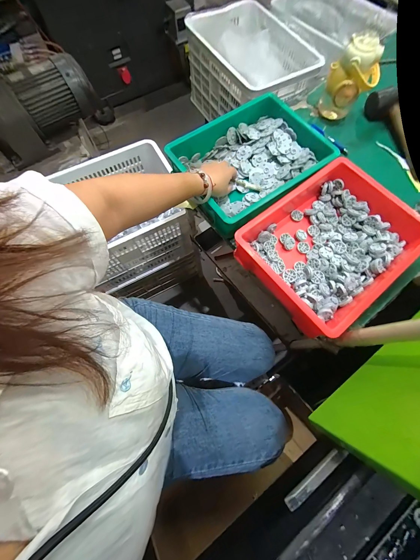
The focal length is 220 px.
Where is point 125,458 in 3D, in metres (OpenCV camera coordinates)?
(-0.073, 0.154, 0.192)

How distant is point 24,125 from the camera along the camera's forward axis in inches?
37.95

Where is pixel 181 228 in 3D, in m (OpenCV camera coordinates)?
(-0.109, -0.196, 0.848)

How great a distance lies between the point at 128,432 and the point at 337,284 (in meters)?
0.46

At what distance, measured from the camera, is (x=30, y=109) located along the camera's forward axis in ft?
3.04

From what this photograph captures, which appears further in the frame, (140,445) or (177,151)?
(177,151)

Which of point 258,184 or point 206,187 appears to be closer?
point 206,187

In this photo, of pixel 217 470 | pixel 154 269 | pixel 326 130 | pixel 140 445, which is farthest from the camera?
pixel 154 269

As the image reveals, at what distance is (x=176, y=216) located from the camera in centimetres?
73.7

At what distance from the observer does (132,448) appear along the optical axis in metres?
0.20

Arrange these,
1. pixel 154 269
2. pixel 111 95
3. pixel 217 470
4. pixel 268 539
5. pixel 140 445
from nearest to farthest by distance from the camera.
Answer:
pixel 140 445 < pixel 268 539 < pixel 217 470 < pixel 154 269 < pixel 111 95

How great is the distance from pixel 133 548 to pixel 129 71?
241.6 centimetres

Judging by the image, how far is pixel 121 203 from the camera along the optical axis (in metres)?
0.33

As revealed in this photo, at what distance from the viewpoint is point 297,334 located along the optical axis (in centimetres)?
72.3

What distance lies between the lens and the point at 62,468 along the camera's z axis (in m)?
0.15

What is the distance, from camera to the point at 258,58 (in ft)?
3.57

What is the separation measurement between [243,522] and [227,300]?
0.99 meters

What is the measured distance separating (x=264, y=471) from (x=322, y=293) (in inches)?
25.91

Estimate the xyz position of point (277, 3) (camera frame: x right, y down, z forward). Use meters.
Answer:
(0.323, -1.322, 1.064)

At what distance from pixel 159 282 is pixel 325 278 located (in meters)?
0.84

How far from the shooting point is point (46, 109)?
94.4 cm

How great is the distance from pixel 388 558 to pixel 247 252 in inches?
21.38

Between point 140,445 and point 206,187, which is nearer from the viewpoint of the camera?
point 140,445
